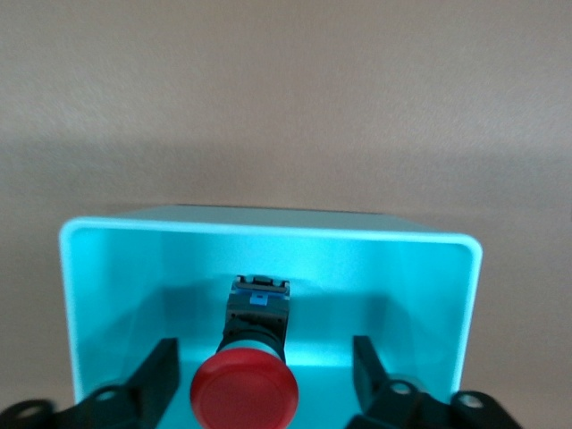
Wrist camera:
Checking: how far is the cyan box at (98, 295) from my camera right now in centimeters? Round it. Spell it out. Thirteen centimetres.
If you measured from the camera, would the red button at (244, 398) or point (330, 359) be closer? The red button at (244, 398).
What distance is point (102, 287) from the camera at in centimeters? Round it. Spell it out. Thirteen centimetres.
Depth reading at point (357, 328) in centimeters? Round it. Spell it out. Twenty centimetres.
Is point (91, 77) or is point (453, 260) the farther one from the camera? Point (91, 77).
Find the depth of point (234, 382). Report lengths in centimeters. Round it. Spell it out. Twelve centimetres.
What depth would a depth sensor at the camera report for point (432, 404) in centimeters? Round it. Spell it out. Eleven centimetres.
